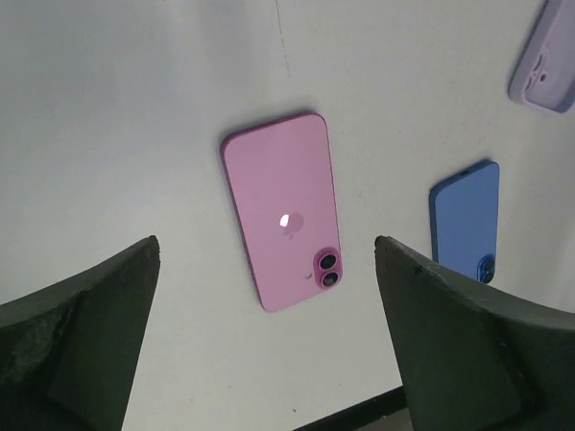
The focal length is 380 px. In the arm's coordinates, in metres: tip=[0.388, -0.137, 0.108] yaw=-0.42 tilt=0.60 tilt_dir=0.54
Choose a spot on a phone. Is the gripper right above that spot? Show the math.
Phone: pixel (277, 164)
Spot straight below the gripper: (211, 175)
Offset right in the image ~ 0.043 m
Offset up in the image ~ 0.003 m
Image right, in the arm's axes = (cos(yaw), sin(yaw)) = (cos(-0.42), sin(-0.42)) = (0.913, -0.408)
Image up, in the arm's axes = (-sin(yaw), cos(yaw)) = (0.408, 0.913)
Move = offset right * image right + offset up * image up = 0.043 * (0.913, -0.408) + 0.003 * (0.408, 0.913) = (0.040, -0.015) m
New position = tip + move = (0.388, -0.137) + (0.040, -0.015) = (0.428, -0.152) m
Length of the move = sqrt(0.040**2 + (-0.015)**2) = 0.043 m
Lined up (within 0.02 m)? 0.043 >= 0.02, so no
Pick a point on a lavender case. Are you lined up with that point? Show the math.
Lavender case: pixel (543, 78)
Spot straight below the gripper: (211, 175)
Offset right in the image ~ 0.282 m
Offset up in the image ~ 0.047 m
Image right, in the arm's axes = (cos(yaw), sin(yaw)) = (cos(-0.42), sin(-0.42)) = (0.913, -0.408)
Image up, in the arm's axes = (-sin(yaw), cos(yaw)) = (0.408, 0.913)
Move = offset right * image right + offset up * image up = 0.282 * (0.913, -0.408) + 0.047 * (0.408, 0.913) = (0.277, -0.072) m
New position = tip + move = (0.388, -0.137) + (0.277, -0.072) = (0.665, -0.209) m
Length of the move = sqrt(0.277**2 + (-0.072)**2) = 0.286 m
Lined up (within 0.02 m)? 0.286 >= 0.02, so no
